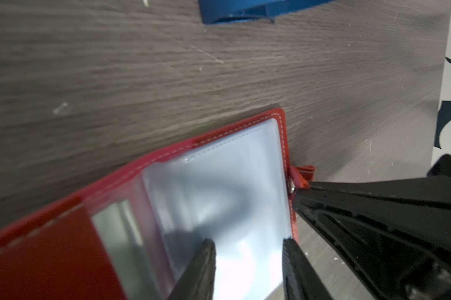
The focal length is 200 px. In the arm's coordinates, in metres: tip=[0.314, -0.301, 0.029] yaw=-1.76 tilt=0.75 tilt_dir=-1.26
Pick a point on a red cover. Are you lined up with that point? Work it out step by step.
Red cover: pixel (22, 276)
Going straight down, the gripper lands at: (230, 244)
Gap right in the image ≈ -0.069 m
Gap up in the image ≈ 0.019 m, after correcting for the viewing angle (in raw pixels, the point is below the landing spot)
Image right, in the arm's axes = (cos(yaw), sin(yaw)) = (cos(-1.76), sin(-1.76)) = (-0.188, -0.982)
Image up, in the arm's axes = (-sin(yaw), cos(yaw)) = (0.982, -0.188)
Move = gap right × image right + gap up × image up = -0.069 × (-0.188, -0.982) + 0.019 × (0.982, -0.188) = (0.032, 0.064) m
New position = tip + move = (0.314, -0.301) + (0.032, 0.064) = (0.346, -0.237) m
Length of the move = √(0.032² + 0.064²) = 0.072 m
Lined up (within 0.02 m)? 0.072 ≥ 0.02, so no
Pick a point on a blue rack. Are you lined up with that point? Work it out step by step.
Blue rack: pixel (232, 1)
Going straight down, the gripper lands at: (230, 244)
Gap right in the image ≈ -0.008 m
Gap up in the image ≈ 0.099 m
Image right, in the arm's axes = (cos(yaw), sin(yaw)) = (cos(-1.76), sin(-1.76)) = (-0.188, -0.982)
Image up, in the arm's axes = (-sin(yaw), cos(yaw)) = (0.982, -0.188)
Move = gap right × image right + gap up × image up = -0.008 × (-0.188, -0.982) + 0.099 × (0.982, -0.188) = (0.099, -0.011) m
New position = tip + move = (0.314, -0.301) + (0.099, -0.011) = (0.413, -0.312) m
Length of the move = √(0.099² + (-0.011)²) = 0.100 m
Lined up (within 0.02 m)? 0.100 ≥ 0.02, so no
